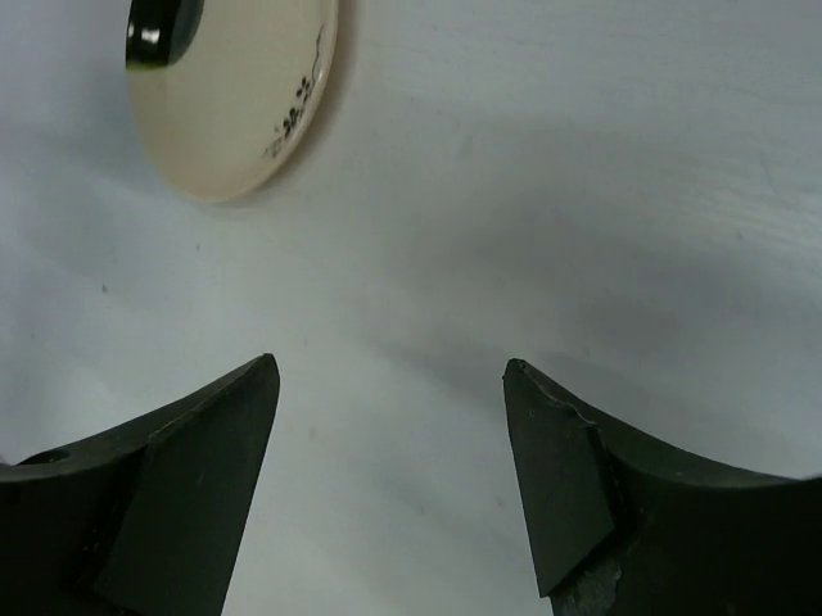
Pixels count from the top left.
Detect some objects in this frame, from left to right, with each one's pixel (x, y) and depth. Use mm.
dark green object: [159, 32]; 281 mm
beige plate: [217, 122]; 266 mm

